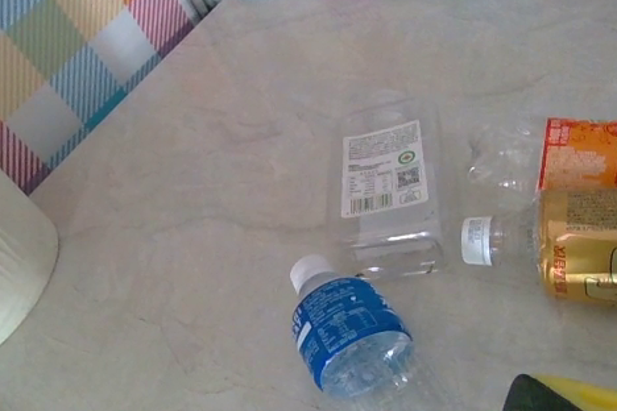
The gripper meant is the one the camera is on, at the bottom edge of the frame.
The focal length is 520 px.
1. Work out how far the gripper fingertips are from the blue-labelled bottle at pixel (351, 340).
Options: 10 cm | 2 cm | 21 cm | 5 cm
21 cm
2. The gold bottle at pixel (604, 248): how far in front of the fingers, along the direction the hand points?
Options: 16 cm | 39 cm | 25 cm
16 cm
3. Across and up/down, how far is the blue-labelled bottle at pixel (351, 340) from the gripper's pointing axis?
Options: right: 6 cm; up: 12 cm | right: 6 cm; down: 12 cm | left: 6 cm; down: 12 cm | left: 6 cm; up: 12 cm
right: 6 cm; down: 12 cm
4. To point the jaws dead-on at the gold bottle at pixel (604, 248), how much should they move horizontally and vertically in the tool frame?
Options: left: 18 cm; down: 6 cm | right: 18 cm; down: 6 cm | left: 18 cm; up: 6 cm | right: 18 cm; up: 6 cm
right: 18 cm; down: 6 cm
